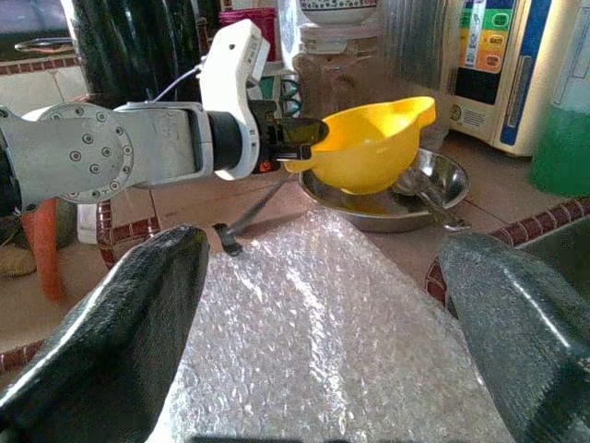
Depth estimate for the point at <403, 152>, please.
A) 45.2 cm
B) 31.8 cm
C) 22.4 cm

B

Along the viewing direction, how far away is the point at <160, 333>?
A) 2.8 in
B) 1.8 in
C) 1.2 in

A

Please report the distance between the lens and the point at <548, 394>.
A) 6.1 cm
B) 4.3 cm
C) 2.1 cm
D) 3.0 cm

A

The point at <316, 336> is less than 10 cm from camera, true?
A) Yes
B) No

B

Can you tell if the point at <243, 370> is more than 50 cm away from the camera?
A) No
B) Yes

A

